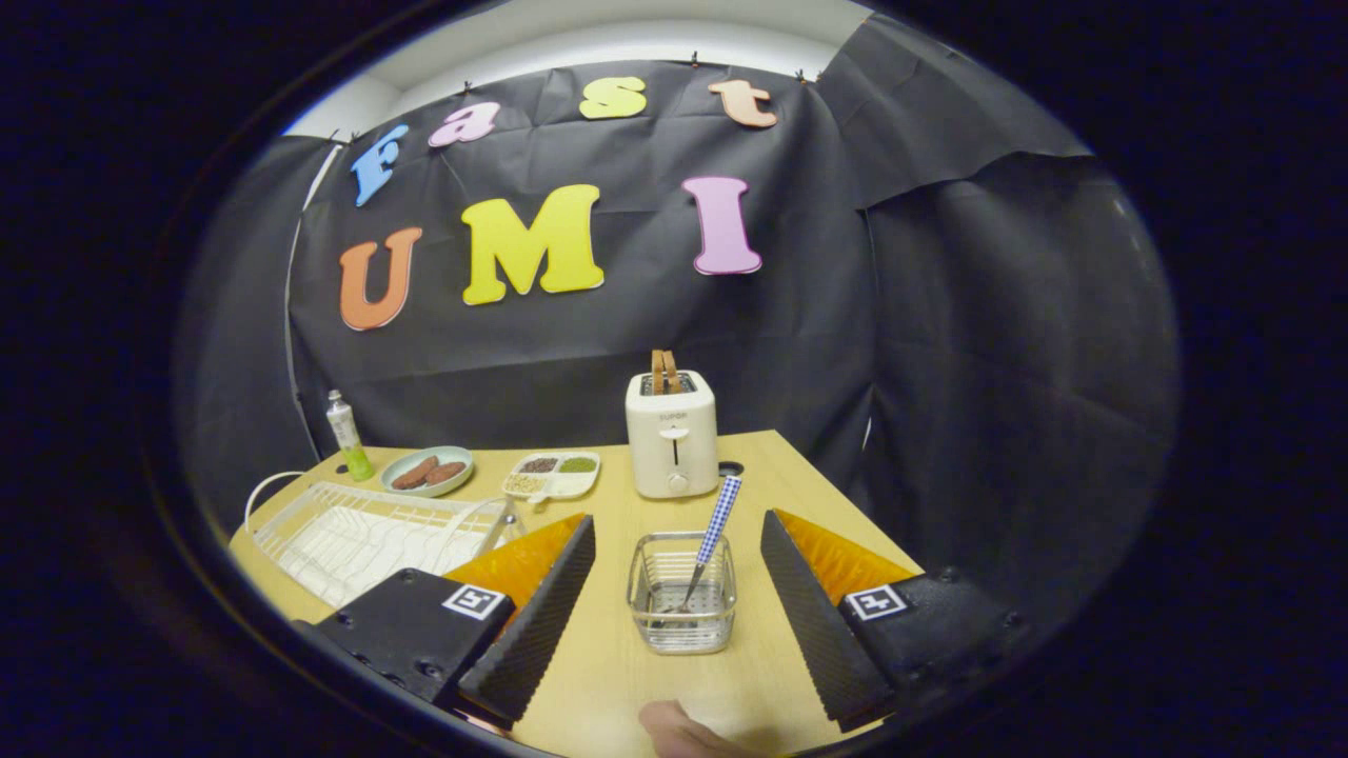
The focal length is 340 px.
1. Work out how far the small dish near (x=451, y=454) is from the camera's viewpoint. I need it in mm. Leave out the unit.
603
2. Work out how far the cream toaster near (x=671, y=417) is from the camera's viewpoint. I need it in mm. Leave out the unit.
435
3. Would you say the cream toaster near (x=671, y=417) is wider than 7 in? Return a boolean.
False
